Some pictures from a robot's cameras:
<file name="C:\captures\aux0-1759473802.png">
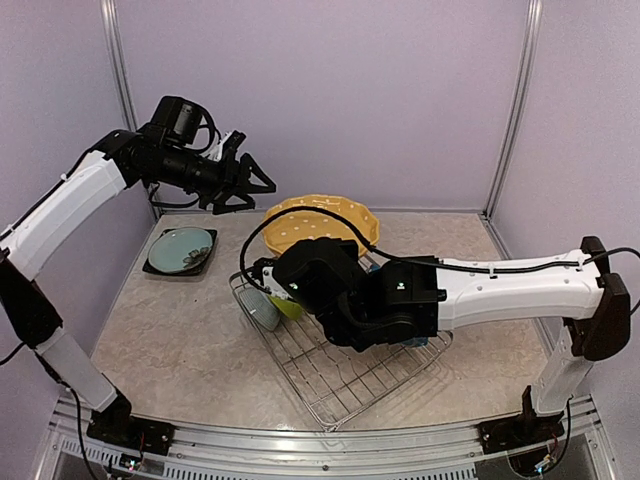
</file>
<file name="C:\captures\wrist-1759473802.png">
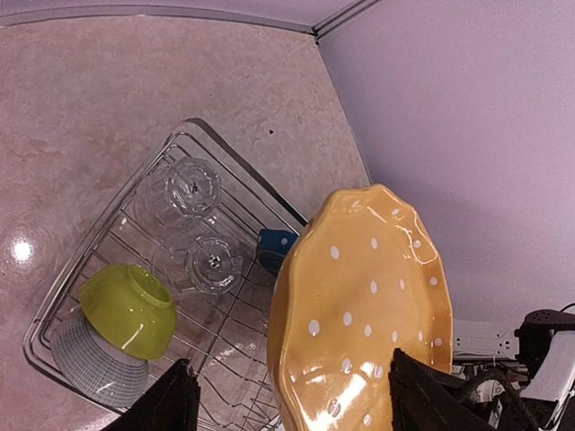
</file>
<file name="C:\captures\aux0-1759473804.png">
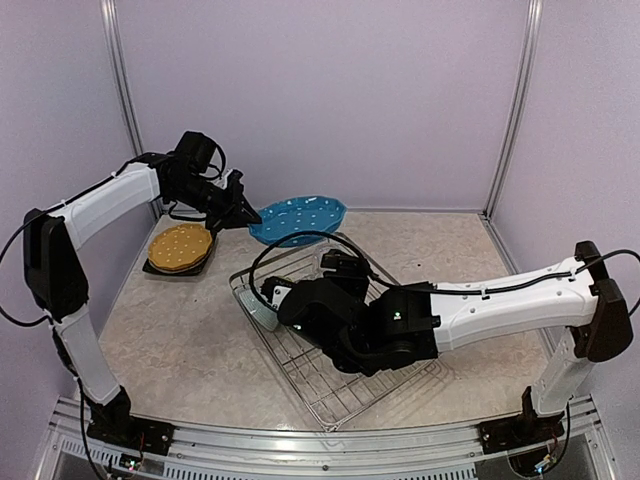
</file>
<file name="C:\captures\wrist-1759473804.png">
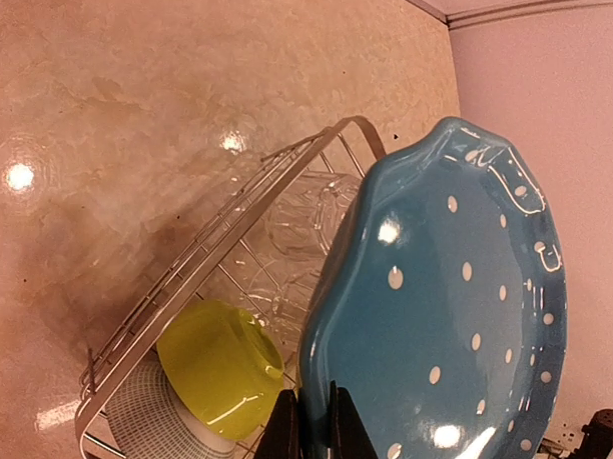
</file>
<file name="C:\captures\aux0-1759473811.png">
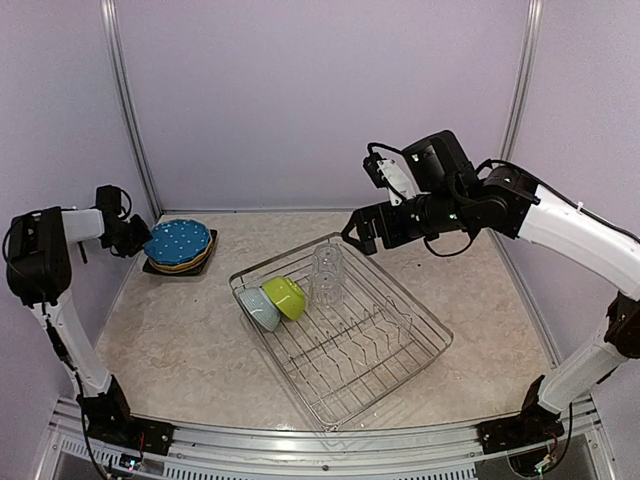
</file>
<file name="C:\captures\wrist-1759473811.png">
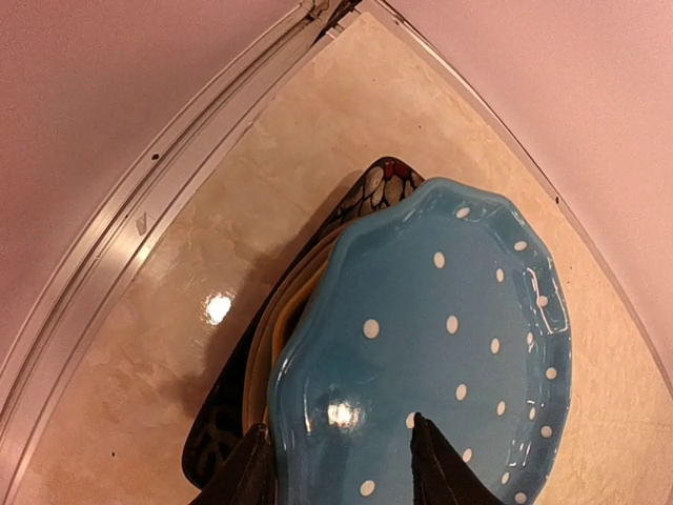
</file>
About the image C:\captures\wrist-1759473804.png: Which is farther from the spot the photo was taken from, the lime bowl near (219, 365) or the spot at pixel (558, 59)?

the spot at pixel (558, 59)

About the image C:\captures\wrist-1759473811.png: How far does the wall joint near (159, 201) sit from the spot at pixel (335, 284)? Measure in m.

The distance is about 0.136 m.

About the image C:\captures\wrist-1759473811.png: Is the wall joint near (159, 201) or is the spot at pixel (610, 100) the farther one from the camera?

That's the spot at pixel (610, 100).

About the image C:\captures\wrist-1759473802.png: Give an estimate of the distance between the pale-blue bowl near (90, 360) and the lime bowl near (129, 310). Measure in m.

Looks like 0.060 m.

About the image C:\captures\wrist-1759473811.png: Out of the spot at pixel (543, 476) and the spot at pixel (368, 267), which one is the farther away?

the spot at pixel (543, 476)

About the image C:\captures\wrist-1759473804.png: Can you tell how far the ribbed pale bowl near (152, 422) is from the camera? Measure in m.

0.177 m.

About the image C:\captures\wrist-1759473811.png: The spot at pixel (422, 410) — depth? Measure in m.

It's 0.143 m away.

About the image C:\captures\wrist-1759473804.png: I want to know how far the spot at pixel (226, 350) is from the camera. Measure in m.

Its depth is about 0.210 m.

